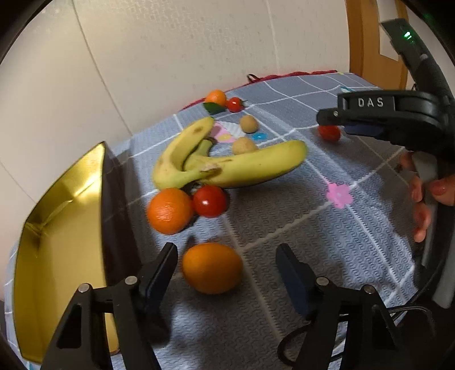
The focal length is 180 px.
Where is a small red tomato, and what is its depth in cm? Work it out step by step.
Position in the image: (209, 199)
Endpoints: (192, 201), (227, 201)
Size in the image = 227 - 192 = 35 px
True size ≈ 2.9 cm
Depth = focal length * true size / size in the image = 180 * 2.9 / 35 = 14.9 cm
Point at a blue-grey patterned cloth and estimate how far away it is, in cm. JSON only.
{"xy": [361, 243], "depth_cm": 11.0}
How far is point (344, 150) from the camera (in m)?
0.174
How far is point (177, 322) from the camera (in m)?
0.105
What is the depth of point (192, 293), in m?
0.118
